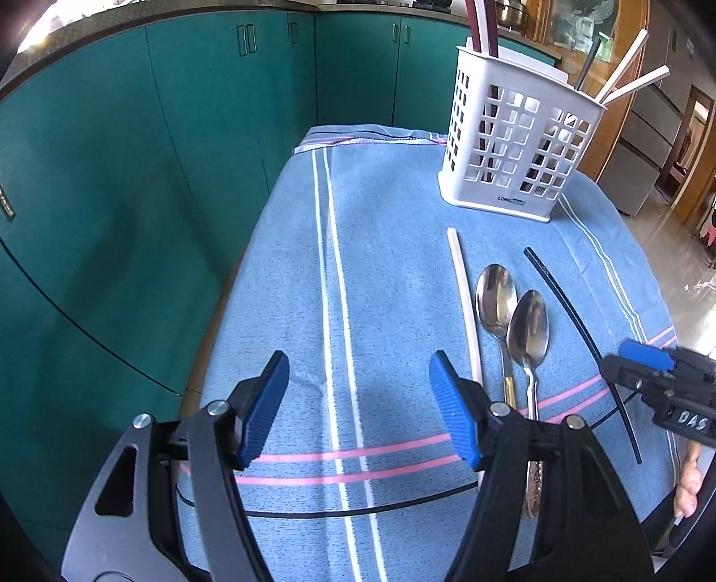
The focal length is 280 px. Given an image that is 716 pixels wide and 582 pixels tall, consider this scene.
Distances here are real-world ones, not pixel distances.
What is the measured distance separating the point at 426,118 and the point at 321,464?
5.244 ft

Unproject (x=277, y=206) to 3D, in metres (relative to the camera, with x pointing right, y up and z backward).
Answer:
(-0.079, 0.076, -0.254)

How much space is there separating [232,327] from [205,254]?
1.731 feet

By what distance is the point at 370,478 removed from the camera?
12.5 cm

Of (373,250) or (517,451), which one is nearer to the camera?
(517,451)

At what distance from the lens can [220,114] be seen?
0.527m

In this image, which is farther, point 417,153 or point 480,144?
point 417,153

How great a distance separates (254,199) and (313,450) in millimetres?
854

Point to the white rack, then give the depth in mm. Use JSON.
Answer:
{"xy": [514, 148], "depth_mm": 201}

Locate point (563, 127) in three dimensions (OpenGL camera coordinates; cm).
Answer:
(18.6, 14.2, -16.7)

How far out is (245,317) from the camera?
0.183 metres

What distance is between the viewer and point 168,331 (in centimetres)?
48.1

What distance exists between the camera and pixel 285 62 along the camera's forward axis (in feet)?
2.542

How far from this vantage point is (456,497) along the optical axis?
0.378 ft

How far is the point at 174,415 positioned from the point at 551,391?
27.61 inches

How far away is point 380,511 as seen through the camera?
0.370 feet

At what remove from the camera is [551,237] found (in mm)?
246

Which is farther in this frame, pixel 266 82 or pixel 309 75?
pixel 309 75
